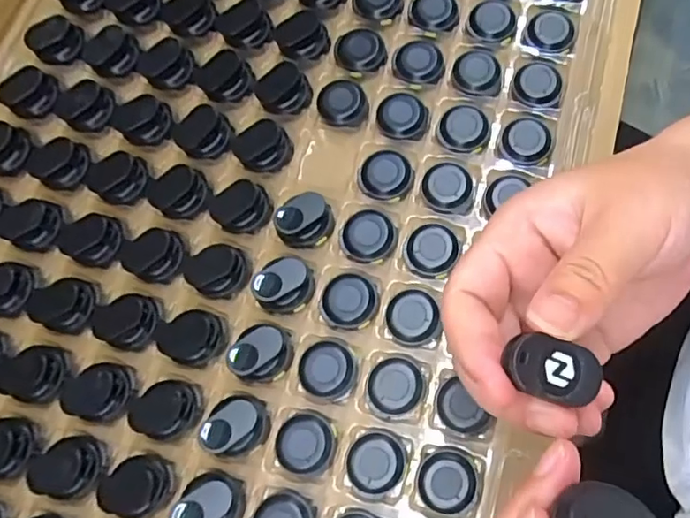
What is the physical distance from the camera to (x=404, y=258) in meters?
0.31

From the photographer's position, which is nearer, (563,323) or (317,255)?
(563,323)

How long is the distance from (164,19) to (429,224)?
21.1cm

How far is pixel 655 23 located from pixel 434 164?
3.531 ft

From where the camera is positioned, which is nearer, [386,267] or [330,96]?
[386,267]

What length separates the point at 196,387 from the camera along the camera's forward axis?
1.021 ft

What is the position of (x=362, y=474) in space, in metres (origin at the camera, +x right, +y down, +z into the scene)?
(0.010, 0.104, 0.280)

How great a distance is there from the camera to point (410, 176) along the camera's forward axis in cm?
31.9

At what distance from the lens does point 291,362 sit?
0.31 meters

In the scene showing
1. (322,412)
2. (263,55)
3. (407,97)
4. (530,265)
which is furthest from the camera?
(263,55)

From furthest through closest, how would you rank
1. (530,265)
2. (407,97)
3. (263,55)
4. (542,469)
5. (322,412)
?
1. (263,55)
2. (407,97)
3. (322,412)
4. (530,265)
5. (542,469)

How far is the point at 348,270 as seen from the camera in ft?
1.02

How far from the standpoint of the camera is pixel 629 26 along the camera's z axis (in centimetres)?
32.7

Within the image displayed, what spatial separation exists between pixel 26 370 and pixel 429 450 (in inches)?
8.28

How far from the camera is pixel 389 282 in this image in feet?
1.00

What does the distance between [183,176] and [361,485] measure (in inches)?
7.49

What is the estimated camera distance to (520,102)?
0.32 metres

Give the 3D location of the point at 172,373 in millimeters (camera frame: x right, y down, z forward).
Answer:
(-86, 58, 314)

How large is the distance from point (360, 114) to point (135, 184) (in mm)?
135

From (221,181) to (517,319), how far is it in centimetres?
20.0

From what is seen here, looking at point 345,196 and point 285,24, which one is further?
point 285,24

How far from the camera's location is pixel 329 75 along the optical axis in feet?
1.13

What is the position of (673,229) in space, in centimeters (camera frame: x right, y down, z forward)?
(10.6, -1.0, 16.8)
